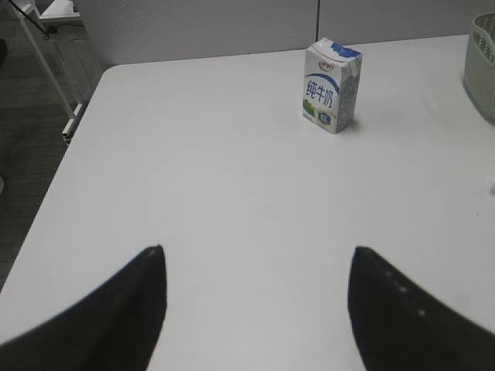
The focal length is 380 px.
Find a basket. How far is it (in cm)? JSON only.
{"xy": [480, 56], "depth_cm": 50.3}
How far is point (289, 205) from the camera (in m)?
0.443
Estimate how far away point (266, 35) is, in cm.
68.0
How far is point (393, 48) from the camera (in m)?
0.693
